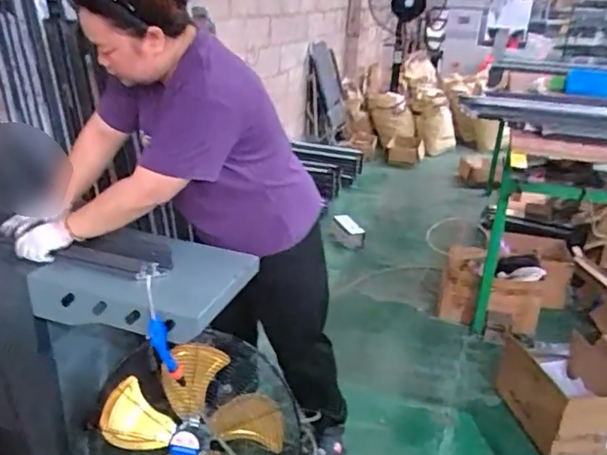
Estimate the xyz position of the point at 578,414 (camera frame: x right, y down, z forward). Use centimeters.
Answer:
(83.6, 57.0, 170.3)

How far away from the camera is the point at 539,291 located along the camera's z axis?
7.538ft

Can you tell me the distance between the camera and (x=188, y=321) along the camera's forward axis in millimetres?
1040

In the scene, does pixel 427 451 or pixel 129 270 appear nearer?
pixel 129 270

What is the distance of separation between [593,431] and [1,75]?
205.1cm

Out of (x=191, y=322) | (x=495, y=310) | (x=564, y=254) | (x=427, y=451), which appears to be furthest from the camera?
(x=564, y=254)

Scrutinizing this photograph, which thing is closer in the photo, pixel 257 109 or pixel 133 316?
pixel 133 316

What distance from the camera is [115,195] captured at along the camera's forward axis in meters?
1.223

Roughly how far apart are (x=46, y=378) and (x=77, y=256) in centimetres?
44.8

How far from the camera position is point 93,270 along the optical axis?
112.7cm

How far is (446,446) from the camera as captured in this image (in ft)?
5.887

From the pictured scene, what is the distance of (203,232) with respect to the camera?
4.276ft

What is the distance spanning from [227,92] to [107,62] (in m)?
0.235

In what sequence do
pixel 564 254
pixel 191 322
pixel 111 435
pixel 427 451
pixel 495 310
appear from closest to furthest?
pixel 191 322
pixel 111 435
pixel 427 451
pixel 495 310
pixel 564 254

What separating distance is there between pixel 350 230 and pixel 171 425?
5.879 ft

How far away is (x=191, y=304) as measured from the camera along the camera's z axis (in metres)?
1.074

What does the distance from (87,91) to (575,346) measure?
1.898m

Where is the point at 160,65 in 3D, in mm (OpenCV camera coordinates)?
(-294, -332, 1122)

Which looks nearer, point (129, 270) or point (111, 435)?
point (129, 270)

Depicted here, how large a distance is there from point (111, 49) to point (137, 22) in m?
0.069

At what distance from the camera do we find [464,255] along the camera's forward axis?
97.13 inches

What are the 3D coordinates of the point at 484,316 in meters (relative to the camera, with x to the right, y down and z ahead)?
(0.744, 0.366, 2.295)

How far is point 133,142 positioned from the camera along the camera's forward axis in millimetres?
1288
